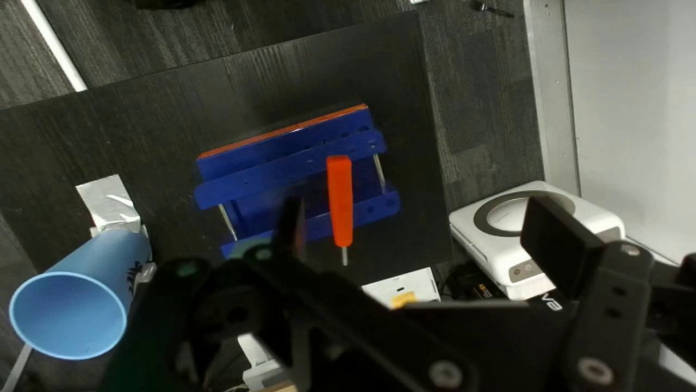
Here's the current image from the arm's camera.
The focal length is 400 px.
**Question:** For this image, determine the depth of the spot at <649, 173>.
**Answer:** About 1199 mm from the camera.

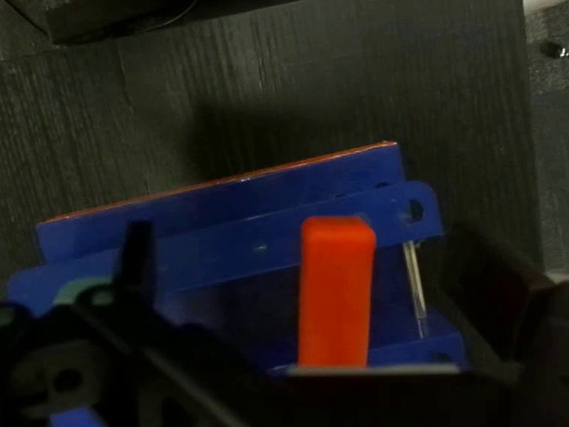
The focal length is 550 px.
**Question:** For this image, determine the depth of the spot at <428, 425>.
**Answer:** About 84 mm from the camera.

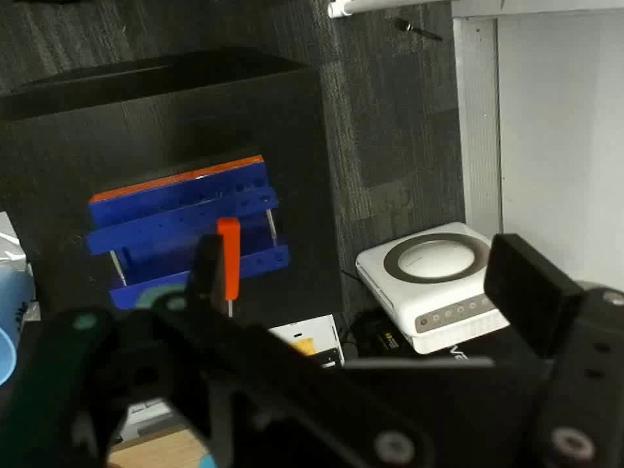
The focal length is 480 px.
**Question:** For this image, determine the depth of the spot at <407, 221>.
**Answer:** About 1624 mm from the camera.

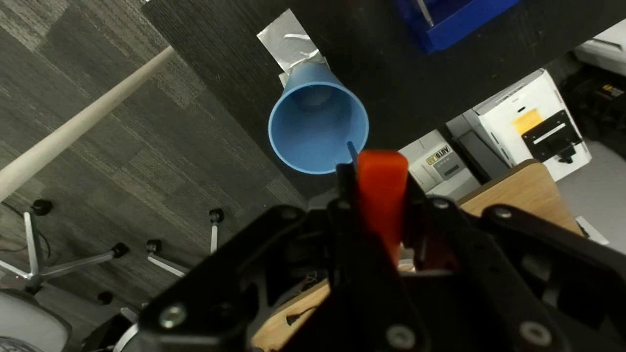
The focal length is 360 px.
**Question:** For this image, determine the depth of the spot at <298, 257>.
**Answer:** About 117 mm from the camera.

